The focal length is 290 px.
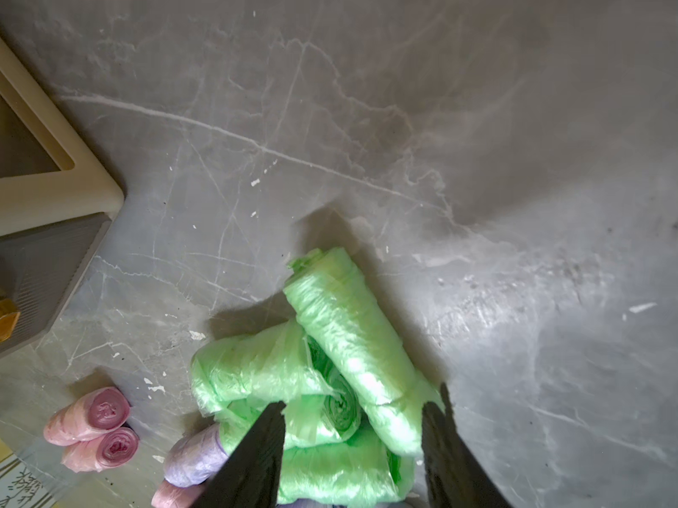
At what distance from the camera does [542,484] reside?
0.540ft

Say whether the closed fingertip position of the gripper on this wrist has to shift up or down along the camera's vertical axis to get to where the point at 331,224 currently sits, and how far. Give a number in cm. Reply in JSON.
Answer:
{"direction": "up", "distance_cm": 6.6}

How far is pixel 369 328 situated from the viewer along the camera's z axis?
0.137 meters

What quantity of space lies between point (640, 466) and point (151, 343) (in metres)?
0.342

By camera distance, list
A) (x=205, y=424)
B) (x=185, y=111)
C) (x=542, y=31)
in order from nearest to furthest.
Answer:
(x=542, y=31), (x=185, y=111), (x=205, y=424)

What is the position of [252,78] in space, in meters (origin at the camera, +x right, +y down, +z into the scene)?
(-0.042, -0.080, 0.141)

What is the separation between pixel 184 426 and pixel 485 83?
0.356 meters

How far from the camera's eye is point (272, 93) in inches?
5.53

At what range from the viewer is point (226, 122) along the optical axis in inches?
6.09

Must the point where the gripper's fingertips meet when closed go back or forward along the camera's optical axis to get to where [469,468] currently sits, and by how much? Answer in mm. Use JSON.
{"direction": "back", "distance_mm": 29}

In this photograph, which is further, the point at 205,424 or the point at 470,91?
the point at 205,424

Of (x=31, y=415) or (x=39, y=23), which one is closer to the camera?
(x=39, y=23)

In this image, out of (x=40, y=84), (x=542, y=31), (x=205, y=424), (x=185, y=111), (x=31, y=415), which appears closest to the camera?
(x=542, y=31)

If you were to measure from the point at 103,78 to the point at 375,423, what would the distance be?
0.792 feet

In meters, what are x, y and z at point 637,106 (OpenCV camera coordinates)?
(0.104, -0.048, 0.097)

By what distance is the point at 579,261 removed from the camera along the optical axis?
0.119 metres

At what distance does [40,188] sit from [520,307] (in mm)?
252

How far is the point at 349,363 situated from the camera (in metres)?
0.139

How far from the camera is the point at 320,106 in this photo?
5.30 inches

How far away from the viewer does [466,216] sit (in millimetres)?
129

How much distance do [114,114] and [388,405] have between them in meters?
0.225

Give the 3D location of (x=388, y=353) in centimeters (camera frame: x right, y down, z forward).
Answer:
(2.4, 4.5, 13.9)

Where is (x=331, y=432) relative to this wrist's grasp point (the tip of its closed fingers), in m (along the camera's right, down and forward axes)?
(-0.007, 0.042, 0.065)

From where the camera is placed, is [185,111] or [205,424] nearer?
[185,111]

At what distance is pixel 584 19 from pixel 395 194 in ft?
0.276

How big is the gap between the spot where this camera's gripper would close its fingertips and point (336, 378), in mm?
64

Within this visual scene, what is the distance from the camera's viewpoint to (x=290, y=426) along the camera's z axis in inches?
6.66
